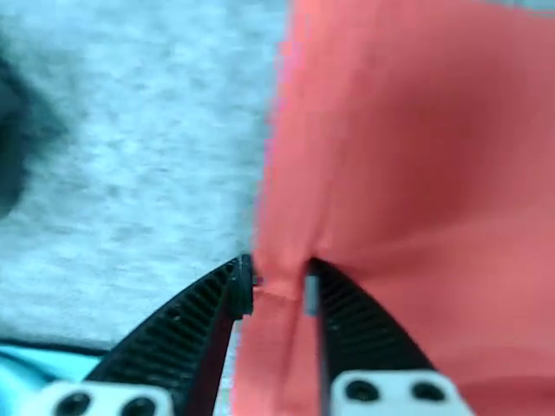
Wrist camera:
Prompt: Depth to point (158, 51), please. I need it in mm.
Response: The distance between the lens and point (158, 51) is 73 millimeters.

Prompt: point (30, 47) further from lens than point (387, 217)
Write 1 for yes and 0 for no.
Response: 0

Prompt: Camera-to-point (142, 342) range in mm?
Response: The camera sees point (142, 342) at a depth of 90 millimeters.

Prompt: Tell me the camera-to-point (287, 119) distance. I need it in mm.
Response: Measured from the camera, point (287, 119) is 82 millimeters away.

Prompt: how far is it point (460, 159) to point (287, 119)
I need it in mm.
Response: distance from point (460, 159) to point (287, 119) is roughly 38 millimeters

